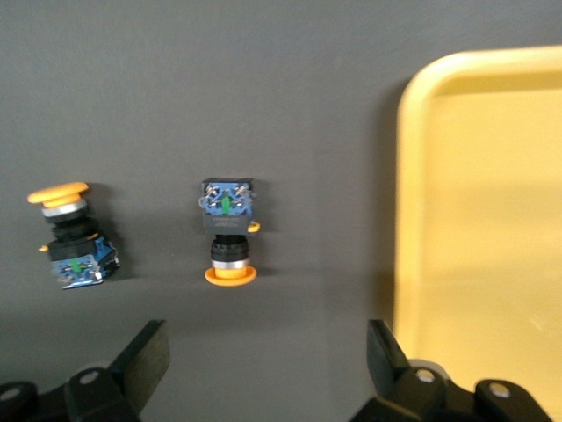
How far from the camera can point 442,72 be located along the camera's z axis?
0.212 meters

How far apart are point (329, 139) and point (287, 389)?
228 millimetres

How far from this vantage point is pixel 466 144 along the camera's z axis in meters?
0.250

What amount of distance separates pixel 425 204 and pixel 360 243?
5.8 cm

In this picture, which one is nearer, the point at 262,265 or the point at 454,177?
the point at 454,177

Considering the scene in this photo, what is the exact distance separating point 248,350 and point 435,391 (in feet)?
0.761

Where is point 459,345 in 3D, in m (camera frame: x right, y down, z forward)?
(0.153, 0.116, 0.293)

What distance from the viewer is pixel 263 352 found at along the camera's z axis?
0.304 m

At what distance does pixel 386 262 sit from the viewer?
27.8cm

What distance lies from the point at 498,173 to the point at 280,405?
10.81 inches

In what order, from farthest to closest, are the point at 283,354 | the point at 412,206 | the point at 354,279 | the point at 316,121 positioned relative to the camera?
the point at 283,354, the point at 354,279, the point at 316,121, the point at 412,206

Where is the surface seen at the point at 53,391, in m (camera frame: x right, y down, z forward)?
(-0.073, 0.057, 0.107)

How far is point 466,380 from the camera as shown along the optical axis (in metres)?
0.302

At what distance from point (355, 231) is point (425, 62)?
13.4 cm

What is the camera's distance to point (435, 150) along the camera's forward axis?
0.824 feet

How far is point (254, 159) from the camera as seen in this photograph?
26.3 centimetres

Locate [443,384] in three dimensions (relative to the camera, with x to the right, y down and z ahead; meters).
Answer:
(0.047, 0.051, 0.100)

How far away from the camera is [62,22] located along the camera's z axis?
0.796ft

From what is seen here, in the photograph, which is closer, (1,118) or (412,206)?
(412,206)

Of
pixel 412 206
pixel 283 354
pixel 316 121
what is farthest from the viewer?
pixel 283 354

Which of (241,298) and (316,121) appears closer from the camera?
(316,121)

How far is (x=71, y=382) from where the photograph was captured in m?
0.104

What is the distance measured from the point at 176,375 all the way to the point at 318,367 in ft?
0.432
